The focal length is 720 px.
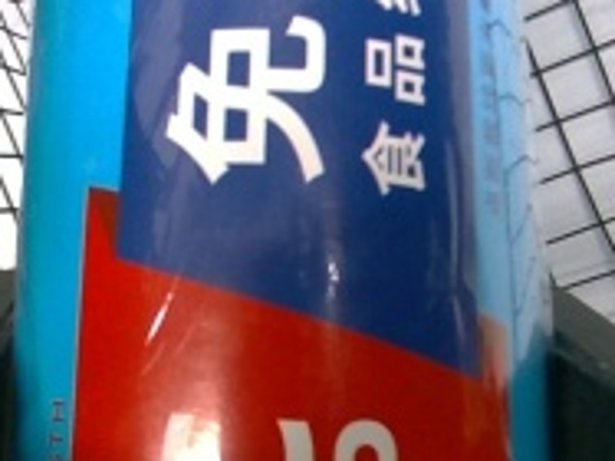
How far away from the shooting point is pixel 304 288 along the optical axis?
0.201 ft

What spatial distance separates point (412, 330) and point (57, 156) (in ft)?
0.120

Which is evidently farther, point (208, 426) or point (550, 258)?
point (550, 258)

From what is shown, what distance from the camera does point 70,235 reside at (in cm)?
6.4

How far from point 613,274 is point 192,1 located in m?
0.156

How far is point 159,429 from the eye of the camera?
59 millimetres

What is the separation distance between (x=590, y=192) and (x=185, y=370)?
0.155 m

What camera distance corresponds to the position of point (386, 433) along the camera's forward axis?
61 mm

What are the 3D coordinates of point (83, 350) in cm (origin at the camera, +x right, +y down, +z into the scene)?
(-2.0, 1.1, 6.2)

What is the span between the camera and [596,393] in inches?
3.08

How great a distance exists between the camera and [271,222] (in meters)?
0.062

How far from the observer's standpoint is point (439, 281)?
0.065 m

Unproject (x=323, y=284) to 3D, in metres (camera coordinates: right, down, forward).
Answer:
(0.001, 0.005, 0.062)

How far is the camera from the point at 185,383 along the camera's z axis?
0.196 feet

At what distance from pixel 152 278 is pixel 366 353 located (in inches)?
0.77

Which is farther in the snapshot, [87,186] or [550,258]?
[550,258]

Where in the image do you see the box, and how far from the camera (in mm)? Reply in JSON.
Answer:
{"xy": [274, 373], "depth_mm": 60}
